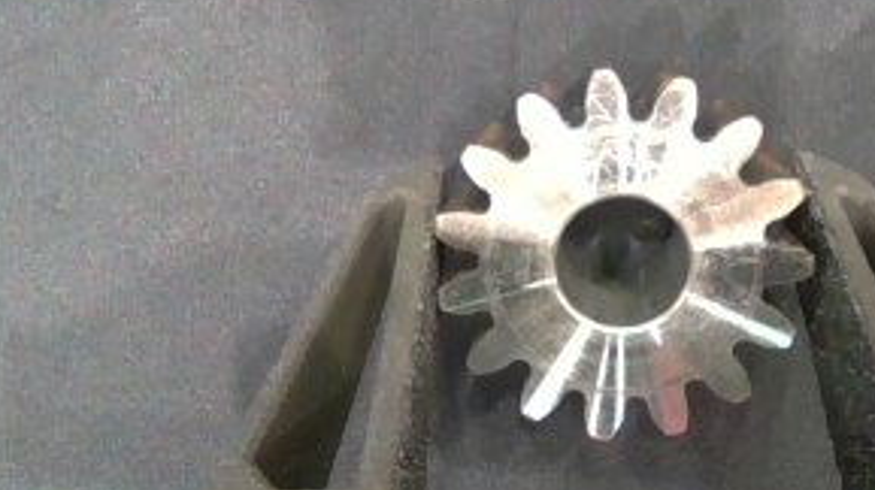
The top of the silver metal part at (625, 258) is 1.0in above the table.
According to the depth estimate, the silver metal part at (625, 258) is 4.5in from the camera.
